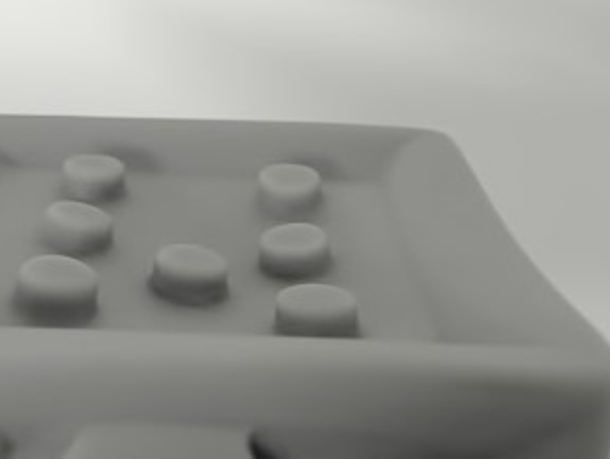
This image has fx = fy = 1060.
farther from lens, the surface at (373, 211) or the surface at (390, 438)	The surface at (373, 211)
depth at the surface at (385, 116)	22.3 cm
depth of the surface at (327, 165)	10.6 cm
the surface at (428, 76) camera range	22.1 cm
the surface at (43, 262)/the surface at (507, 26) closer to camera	The surface at (43, 262)
